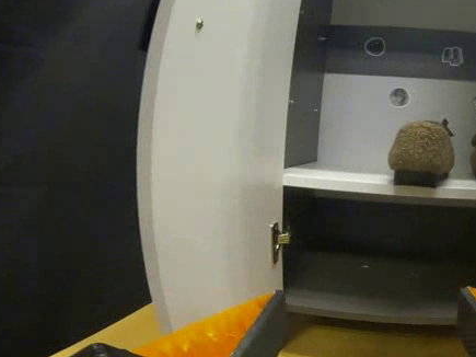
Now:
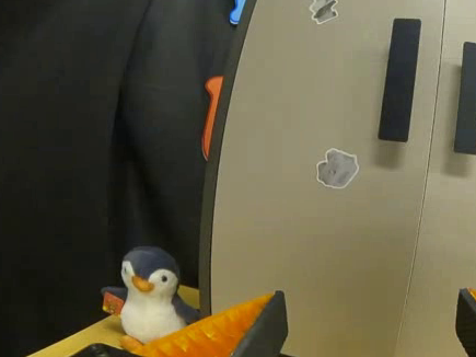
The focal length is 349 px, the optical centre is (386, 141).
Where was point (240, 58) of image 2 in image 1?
moved
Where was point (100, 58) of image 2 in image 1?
[139, 50]
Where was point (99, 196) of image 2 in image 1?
hidden
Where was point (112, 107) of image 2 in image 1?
hidden
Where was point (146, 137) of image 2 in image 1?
hidden
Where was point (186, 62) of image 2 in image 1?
hidden
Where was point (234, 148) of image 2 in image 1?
moved
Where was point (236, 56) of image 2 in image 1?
moved
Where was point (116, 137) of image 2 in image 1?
hidden
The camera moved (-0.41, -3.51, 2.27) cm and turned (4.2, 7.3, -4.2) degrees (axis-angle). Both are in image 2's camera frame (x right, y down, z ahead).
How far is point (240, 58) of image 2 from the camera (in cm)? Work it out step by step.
Same point in image 1: it moved, so can't triangulate
Depth by eye: about 35.4 cm
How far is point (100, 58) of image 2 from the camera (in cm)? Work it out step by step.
Same point in image 1: (139, 50)
Lens distortion: too large to triangulate
Depth by eye: about 61.2 cm
